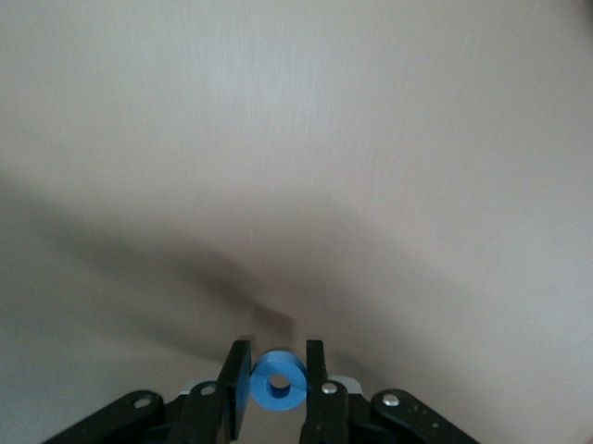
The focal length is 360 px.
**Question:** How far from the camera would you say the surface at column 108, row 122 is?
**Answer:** 0.148 m.

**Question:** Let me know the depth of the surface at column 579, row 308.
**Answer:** 0.177 m.

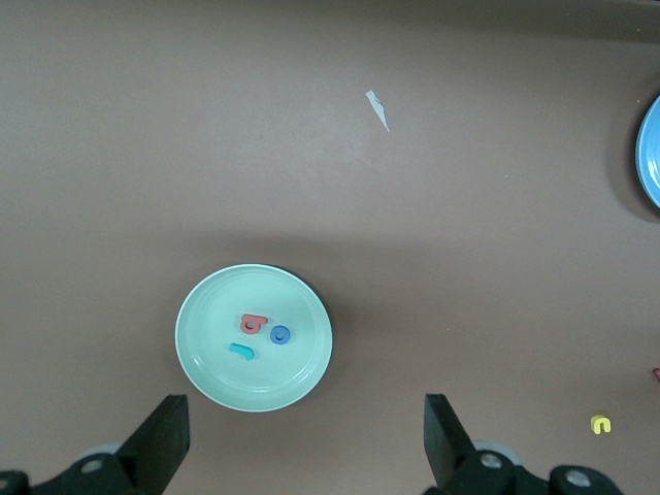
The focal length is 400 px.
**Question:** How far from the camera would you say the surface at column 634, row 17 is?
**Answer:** 0.476 m.

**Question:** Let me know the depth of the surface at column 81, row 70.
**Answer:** 0.471 m.

